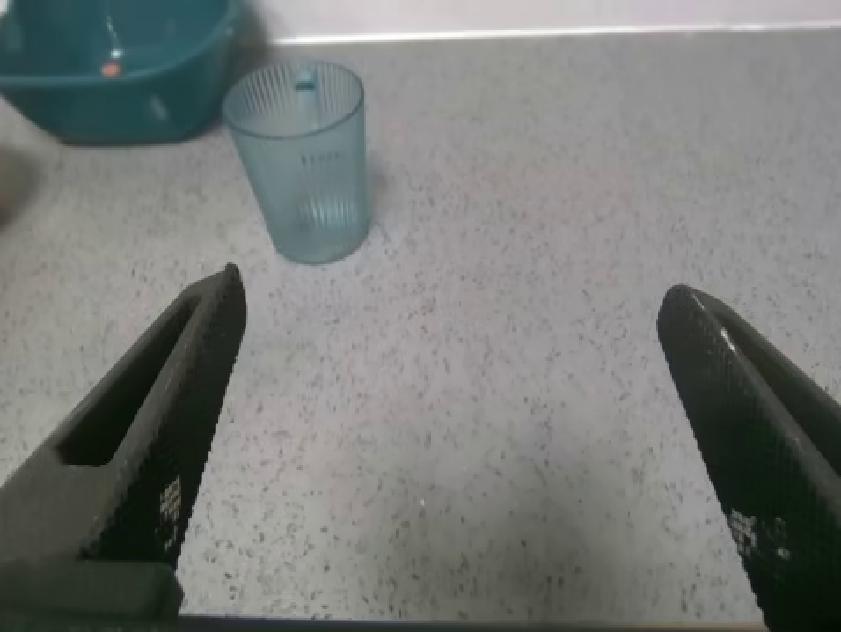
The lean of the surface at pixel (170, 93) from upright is 21°.
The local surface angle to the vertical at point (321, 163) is 2°.
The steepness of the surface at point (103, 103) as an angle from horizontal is 70°.
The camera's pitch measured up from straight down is 39°.
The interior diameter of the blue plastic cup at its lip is 80 millimetres.
